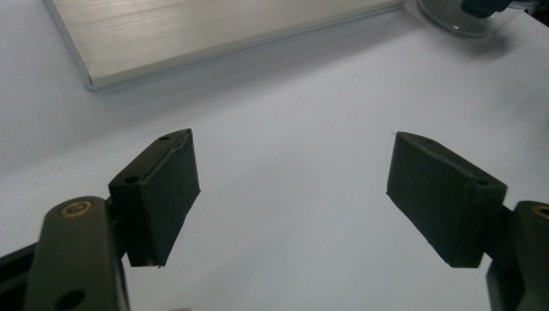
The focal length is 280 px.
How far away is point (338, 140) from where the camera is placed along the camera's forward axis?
24.4 centimetres

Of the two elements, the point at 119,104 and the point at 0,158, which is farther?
the point at 119,104

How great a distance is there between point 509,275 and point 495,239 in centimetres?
1.2

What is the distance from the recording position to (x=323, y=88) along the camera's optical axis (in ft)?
0.897

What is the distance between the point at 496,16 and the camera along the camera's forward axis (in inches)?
16.55

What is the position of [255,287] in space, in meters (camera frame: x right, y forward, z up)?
(-0.012, 0.171, -0.080)

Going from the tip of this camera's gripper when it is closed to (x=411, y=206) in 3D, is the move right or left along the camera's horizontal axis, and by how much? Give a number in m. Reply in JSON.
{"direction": "right", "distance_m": 0.037}

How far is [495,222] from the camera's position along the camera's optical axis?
0.237 ft

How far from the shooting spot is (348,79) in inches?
11.35

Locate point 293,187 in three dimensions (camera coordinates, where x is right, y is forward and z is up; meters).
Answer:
(0.014, 0.212, -0.024)

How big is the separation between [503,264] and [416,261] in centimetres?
15.2

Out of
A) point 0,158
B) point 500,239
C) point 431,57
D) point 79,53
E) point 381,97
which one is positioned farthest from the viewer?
point 431,57

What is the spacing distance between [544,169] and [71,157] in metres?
0.418

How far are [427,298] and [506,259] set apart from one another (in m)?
0.152

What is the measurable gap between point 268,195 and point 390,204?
3.85 inches

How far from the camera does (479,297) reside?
0.197 meters

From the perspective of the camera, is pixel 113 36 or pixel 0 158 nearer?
pixel 0 158

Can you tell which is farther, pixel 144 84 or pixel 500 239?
pixel 144 84

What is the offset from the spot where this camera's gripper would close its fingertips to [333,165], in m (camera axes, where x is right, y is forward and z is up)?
(0.038, 0.117, 0.000)

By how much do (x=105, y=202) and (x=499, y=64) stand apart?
459mm

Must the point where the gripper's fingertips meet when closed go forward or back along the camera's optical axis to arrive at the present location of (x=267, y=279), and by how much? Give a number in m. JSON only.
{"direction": "forward", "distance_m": 0.062}

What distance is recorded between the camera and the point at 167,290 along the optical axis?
0.528ft

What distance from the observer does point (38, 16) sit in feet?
0.811

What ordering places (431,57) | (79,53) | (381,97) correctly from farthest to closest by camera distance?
(431,57) → (381,97) → (79,53)

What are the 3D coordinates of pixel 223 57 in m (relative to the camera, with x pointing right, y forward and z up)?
(-0.049, 0.267, 0.093)

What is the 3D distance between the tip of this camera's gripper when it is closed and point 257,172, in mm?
101

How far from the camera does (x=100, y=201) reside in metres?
0.073
